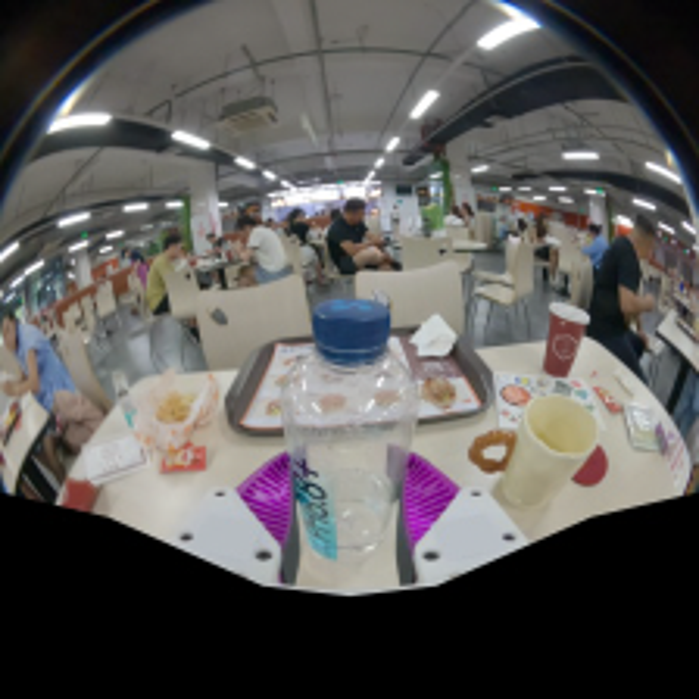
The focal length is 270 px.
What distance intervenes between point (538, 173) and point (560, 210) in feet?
3.907

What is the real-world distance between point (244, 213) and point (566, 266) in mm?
3942

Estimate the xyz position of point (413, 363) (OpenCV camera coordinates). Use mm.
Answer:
(112, 28, 484)

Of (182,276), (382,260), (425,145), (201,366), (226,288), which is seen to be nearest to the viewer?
(182,276)

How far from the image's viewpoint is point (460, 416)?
348mm

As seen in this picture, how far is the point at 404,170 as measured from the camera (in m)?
6.106

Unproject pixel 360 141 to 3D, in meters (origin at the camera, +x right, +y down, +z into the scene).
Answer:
(0.233, -5.224, 5.437)

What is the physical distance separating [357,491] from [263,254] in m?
2.588

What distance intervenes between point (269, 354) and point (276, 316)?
0.680 feet

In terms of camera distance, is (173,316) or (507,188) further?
(507,188)

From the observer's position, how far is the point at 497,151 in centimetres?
462.5

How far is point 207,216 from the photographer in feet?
18.310

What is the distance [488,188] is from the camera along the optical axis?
5.834 metres

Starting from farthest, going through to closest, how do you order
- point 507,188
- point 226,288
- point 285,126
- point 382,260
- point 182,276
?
point 507,188 → point 285,126 → point 226,288 → point 382,260 → point 182,276

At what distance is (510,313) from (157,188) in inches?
319.18

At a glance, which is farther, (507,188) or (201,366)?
(507,188)

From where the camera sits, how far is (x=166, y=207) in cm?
527.2

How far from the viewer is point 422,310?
733mm

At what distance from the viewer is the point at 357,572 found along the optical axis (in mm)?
182

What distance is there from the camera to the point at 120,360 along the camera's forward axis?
2.416m

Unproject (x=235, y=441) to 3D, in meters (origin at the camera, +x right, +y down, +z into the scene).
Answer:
(-0.165, 0.134, 0.349)

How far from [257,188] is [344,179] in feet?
7.655
